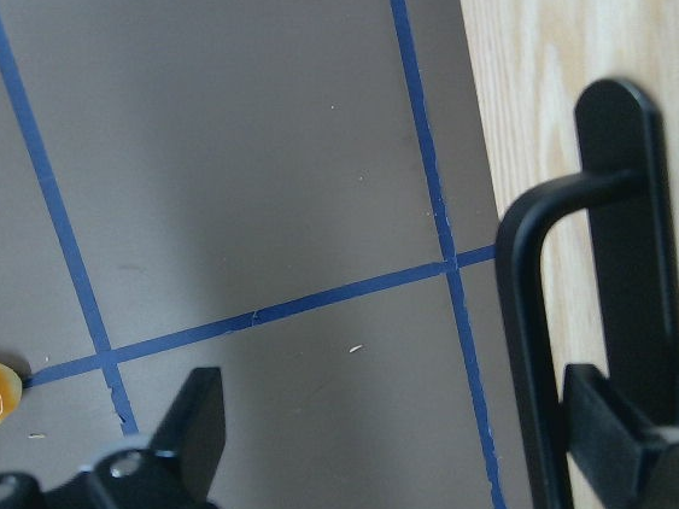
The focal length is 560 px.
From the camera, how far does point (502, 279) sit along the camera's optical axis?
14.1cm

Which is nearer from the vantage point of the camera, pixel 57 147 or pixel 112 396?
pixel 57 147

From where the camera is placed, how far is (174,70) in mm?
350

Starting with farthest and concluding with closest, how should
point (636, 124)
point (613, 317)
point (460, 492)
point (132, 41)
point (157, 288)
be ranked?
point (460, 492)
point (157, 288)
point (132, 41)
point (613, 317)
point (636, 124)

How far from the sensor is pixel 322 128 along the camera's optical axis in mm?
367

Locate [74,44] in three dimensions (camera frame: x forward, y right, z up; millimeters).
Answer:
(341, -160, 127)

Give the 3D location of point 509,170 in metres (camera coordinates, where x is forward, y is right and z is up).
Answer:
(0.235, 0.071, 0.035)

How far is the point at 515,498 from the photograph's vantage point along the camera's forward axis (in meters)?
0.43

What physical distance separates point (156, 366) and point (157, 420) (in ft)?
0.13

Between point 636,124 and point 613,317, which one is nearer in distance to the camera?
point 636,124

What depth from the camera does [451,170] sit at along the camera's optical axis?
1.253 feet

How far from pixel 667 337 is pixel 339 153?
251 mm

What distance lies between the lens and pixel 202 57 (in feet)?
1.15

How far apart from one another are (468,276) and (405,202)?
70mm

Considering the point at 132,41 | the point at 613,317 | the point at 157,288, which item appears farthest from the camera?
the point at 157,288

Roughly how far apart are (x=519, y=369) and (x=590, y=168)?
0.07 m

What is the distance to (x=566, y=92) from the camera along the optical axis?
184 mm

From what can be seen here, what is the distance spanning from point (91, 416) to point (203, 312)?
0.336 feet

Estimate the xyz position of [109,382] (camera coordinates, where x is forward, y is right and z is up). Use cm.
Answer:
(37.9, -15.3, -8.5)

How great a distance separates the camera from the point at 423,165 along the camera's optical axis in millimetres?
379

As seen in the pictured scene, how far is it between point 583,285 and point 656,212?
4.9cm

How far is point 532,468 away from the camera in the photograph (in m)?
0.14
